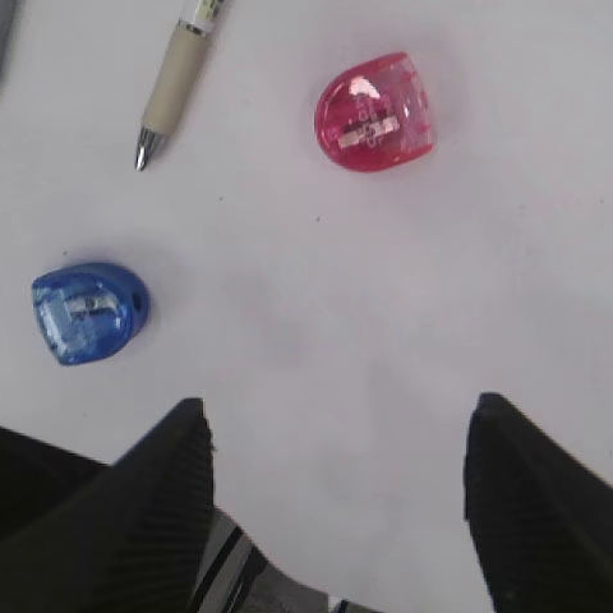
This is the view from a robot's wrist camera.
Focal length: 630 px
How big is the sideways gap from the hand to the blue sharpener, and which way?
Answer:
Left by 9.2 cm.
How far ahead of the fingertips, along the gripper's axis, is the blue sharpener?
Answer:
11.9 cm.
